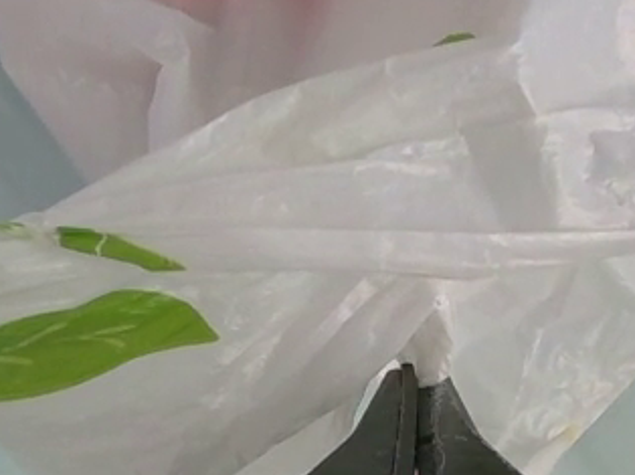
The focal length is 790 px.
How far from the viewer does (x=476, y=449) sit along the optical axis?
100 mm

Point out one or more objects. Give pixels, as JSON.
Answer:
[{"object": "film", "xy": [581, 188]}]

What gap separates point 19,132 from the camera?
29.8 cm

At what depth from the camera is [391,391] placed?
129mm

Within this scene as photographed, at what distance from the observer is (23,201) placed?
29.4cm

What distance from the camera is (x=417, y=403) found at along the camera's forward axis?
122 mm
